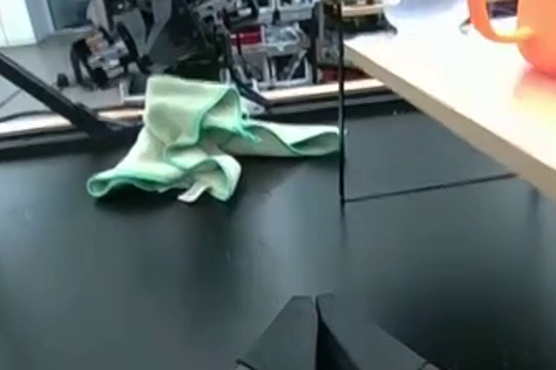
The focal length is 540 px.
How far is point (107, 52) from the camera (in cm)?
52.3
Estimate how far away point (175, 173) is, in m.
0.55
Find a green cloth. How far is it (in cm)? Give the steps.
Position in the image: (199, 130)
Endpoints: (139, 137), (338, 147)
Apparent size = sqrt((338 - 139)**2 + (147 - 137)**2) = 199 px
True size ~ 22.4 cm
Depth = focal length * true size / apparent size = 540 * 22.4 / 199 = 60.8 cm
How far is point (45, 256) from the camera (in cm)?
46.9
